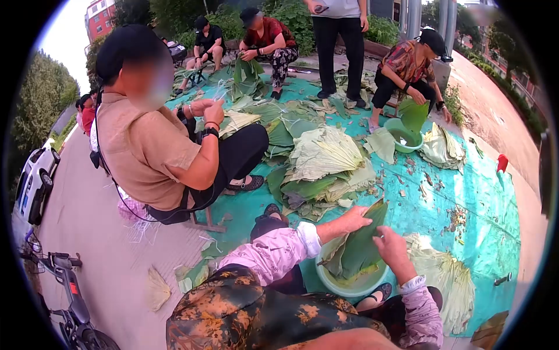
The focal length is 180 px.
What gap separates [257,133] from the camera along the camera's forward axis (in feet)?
2.536

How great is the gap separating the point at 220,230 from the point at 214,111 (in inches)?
24.49

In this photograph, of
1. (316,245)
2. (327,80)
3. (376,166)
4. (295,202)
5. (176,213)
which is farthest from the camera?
(327,80)

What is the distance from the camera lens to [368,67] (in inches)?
78.14

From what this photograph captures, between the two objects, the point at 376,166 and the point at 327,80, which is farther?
the point at 327,80

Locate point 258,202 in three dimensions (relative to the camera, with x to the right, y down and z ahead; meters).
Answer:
(-0.126, 0.162, 1.013)

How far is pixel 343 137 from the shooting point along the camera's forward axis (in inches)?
39.37

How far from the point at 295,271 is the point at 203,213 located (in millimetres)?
732

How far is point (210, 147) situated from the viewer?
0.543 meters

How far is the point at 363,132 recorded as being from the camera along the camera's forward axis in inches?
50.06

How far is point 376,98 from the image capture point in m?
1.042

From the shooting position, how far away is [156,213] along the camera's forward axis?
0.562 meters

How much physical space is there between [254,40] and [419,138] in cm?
179.9

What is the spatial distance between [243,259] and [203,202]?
0.370m

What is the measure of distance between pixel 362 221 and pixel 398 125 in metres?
1.107

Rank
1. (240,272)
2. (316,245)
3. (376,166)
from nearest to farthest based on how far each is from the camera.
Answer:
(240,272), (316,245), (376,166)

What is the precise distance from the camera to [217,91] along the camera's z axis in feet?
6.476

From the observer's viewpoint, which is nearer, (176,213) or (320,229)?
(320,229)

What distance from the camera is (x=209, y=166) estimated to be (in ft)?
1.646

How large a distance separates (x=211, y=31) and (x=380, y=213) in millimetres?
2984

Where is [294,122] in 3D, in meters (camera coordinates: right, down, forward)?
(0.107, -0.375, 1.278)

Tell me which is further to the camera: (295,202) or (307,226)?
(295,202)

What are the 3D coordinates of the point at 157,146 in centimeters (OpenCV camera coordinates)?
(-28.2, -6.2, 33.7)
